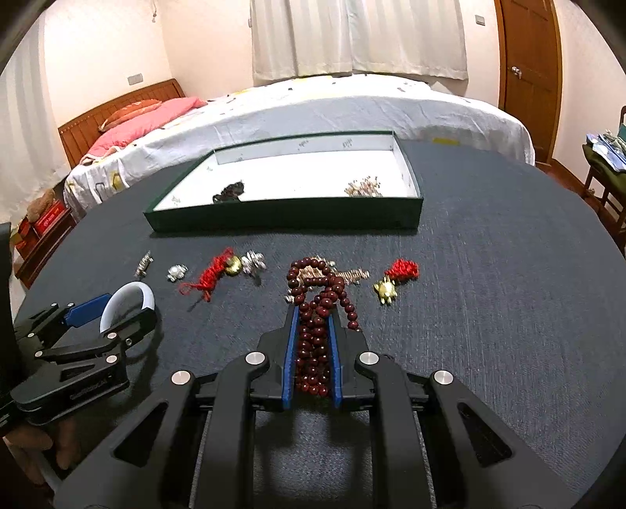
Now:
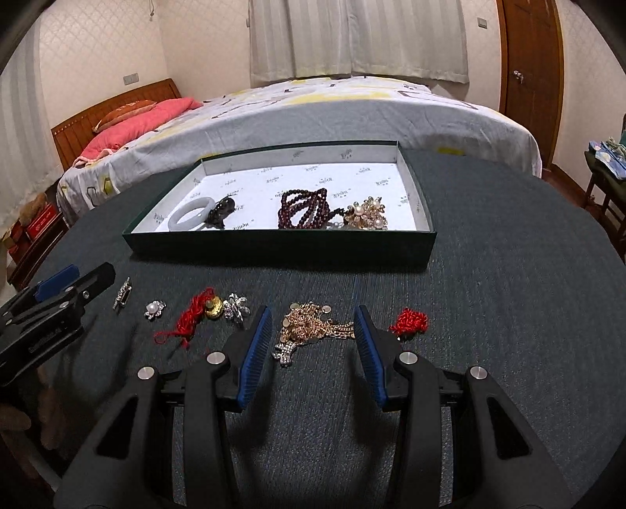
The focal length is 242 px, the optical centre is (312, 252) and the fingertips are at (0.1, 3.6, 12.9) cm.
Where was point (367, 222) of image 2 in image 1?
[364, 195]
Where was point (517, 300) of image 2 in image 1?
[501, 256]
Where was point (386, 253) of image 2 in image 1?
[381, 217]
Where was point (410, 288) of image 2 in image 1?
[403, 245]
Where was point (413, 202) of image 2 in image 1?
[405, 180]
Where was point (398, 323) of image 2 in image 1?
[393, 269]
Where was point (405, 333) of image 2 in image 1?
[399, 276]
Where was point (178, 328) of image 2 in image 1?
[201, 282]
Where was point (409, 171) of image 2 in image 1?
[402, 155]
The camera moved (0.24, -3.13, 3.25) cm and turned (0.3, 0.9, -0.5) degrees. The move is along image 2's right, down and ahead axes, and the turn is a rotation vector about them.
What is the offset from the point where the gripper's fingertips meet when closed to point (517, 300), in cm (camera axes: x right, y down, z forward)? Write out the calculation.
Same point in image 1: (501, 256)
Lens distortion: too large to triangulate
Estimated depth ≈ 14.2 cm
Right of the camera ≈ 16.8 cm
Down from the camera ≈ 3.9 cm
Offset = (right, down, depth) − fingertips = (16.8, 3.9, 14.2) − (0.1, 3.6, 12.9) = (16.7, 0.3, 1.3) cm
Would closing now pinch that exact spot? no
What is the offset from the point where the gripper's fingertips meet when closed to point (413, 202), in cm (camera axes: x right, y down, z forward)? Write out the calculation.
Same point in image 1: (405, 180)
Lens distortion: too large to triangulate
Estimated depth ≈ 23.2 cm
Right of the camera ≈ 10.4 cm
Down from the camera ≈ -5.2 cm
Offset = (right, down, depth) − fingertips = (10.4, -5.2, 23.2) − (0.1, 3.6, 12.9) = (10.3, -8.8, 10.3) cm
Would closing now pinch that exact spot? no
